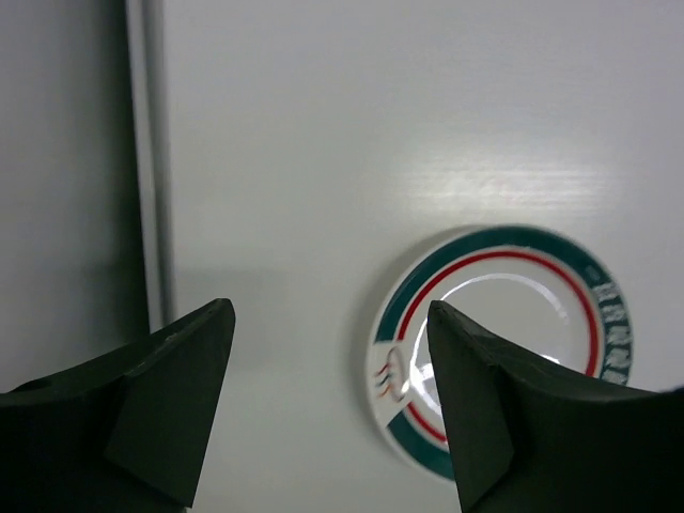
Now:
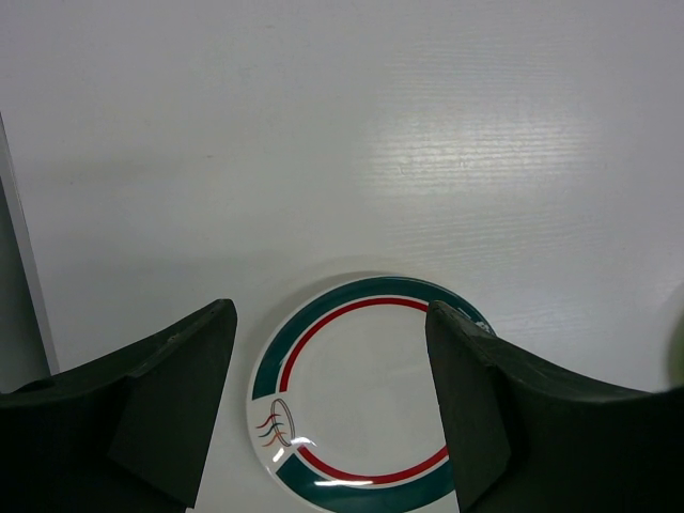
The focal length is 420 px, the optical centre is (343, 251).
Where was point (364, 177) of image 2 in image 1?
[506, 128]
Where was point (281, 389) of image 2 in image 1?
[399, 338]
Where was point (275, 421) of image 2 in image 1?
[388, 372]
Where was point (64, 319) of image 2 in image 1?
[196, 239]
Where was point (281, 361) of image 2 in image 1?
[405, 306]
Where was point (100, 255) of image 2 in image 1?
[242, 177]
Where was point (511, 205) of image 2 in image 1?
[644, 171]
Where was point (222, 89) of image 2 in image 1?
[382, 26]
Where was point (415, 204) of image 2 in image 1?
[552, 160]
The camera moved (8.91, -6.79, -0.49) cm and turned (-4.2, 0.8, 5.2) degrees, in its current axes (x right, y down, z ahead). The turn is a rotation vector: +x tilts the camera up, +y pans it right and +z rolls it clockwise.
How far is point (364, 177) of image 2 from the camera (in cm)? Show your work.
Same point in image 1: (506, 128)
Lens distortion: small
Corrected for the turn = (506, 128) rotated by (4.2, -0.8, -5.2) degrees = (490, 80)
Shift in x = 490 − 364 = 126 px
Pixels from centre = 490 − 343 = 147 px
Depth = (focal length × move right − pixels from centre × move ahead) / shift = (420 × 8.91 − 147 × (-0.49)) / 126 = (3742.2 − (-72.03)) / 126 = 3814.23 / 126 = 30.3 cm
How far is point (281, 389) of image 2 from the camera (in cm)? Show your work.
Same point in image 1: (399, 338)
Lens distortion: small
Corrected for the turn = (399, 338) rotated by (4.2, -0.8, -5.2) degrees = (399, 301)
Shift in x = 399 − 281 = 118 px
Pixels from centre = 399 − 343 = 56 px
Depth = (focal length × move right − pixels from centre × move ahead) / shift = (420 × 8.91 − 56 × (-0.49)) / 118 = (3742.2 − (-27.44)) / 118 = 3769.64 / 118 = 31.9 cm
